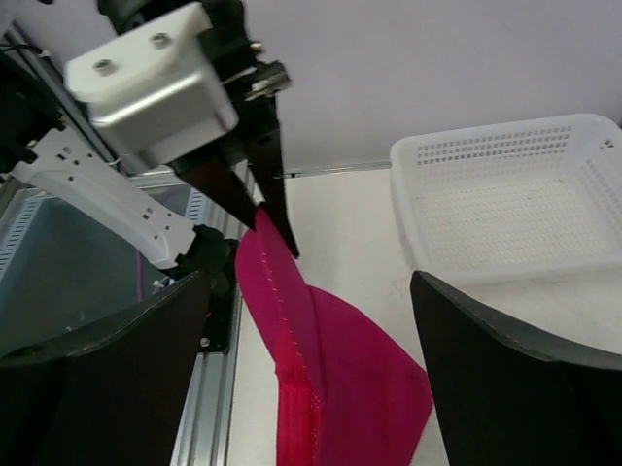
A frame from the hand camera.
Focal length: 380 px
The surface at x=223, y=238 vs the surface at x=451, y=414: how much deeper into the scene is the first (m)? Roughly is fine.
0.42
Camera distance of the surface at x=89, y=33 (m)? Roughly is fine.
0.59
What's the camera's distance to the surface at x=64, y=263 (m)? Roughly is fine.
0.70
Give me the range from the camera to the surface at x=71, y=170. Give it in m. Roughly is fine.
0.39
